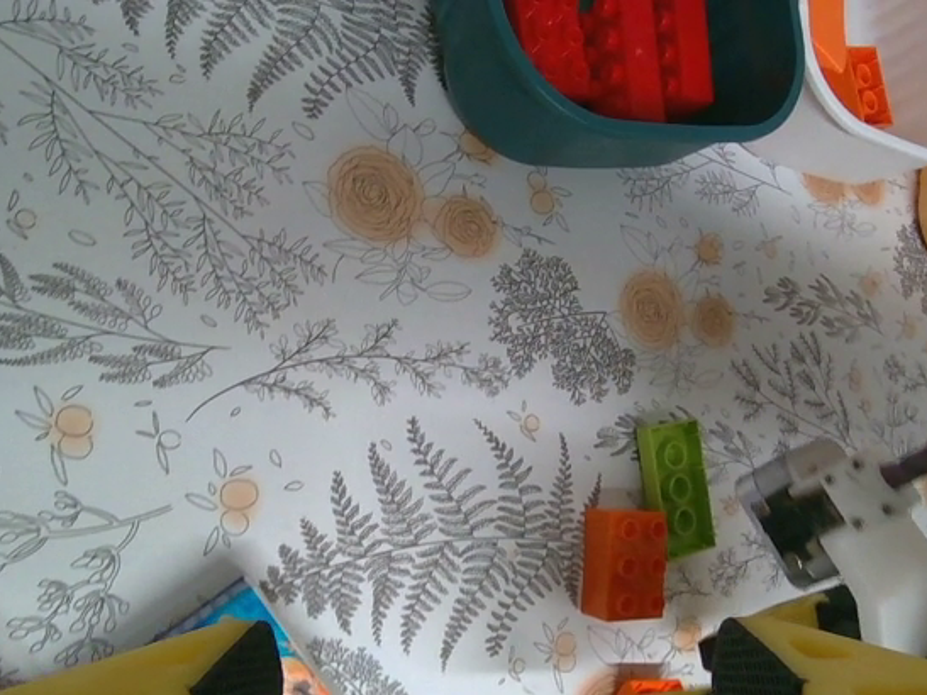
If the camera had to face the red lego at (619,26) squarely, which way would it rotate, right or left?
Right

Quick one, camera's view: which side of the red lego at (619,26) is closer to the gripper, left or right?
Left

